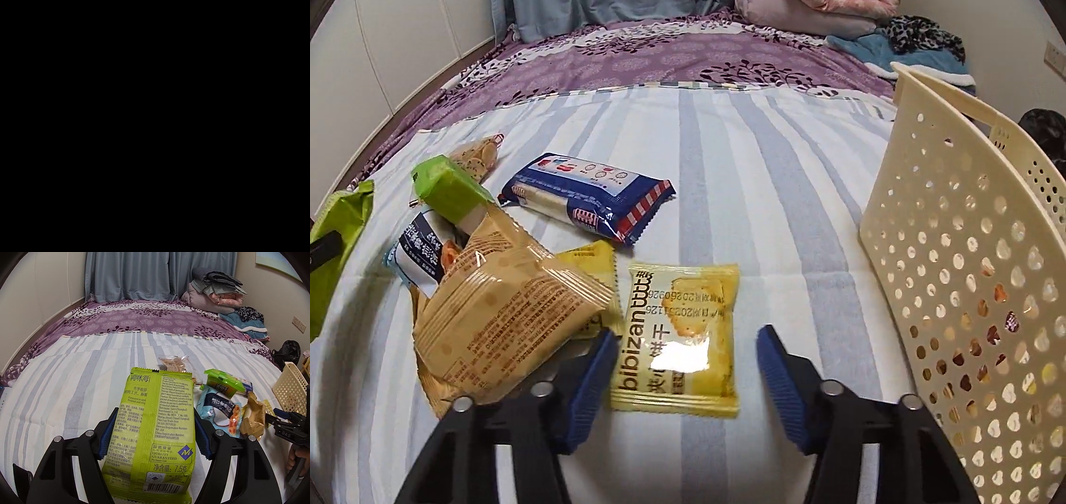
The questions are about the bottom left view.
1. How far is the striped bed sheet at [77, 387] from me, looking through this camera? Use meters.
The distance between the lens and the striped bed sheet at [77, 387] is 0.217 m.
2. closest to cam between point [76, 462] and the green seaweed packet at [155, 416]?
Measured from the camera, the closer of point [76, 462] and the green seaweed packet at [155, 416] is the green seaweed packet at [155, 416].
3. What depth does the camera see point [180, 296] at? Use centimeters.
Point [180, 296] is at a depth of 119.7 cm.
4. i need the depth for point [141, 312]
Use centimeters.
Along the camera's viewing axis, point [141, 312] is 78.3 cm out.
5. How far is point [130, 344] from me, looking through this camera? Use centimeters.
Point [130, 344] sits 44.8 cm from the camera.
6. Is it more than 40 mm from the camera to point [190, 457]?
Yes.
